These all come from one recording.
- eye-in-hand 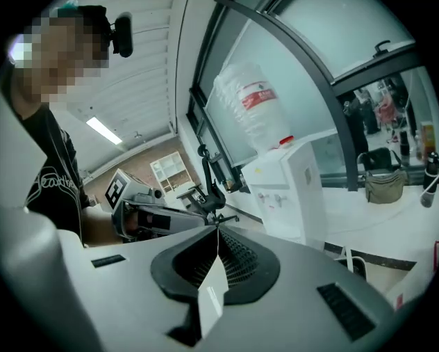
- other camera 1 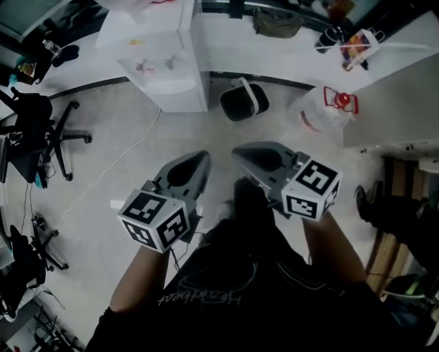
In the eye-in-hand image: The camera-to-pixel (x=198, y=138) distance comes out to 2.67 metres.
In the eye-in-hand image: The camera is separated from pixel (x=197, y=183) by 3.50 metres.
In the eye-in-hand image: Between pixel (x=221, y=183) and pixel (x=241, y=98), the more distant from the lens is pixel (x=221, y=183).
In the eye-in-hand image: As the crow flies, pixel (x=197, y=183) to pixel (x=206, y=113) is 2.30 metres.
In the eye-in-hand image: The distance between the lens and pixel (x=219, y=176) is 2.69 metres.
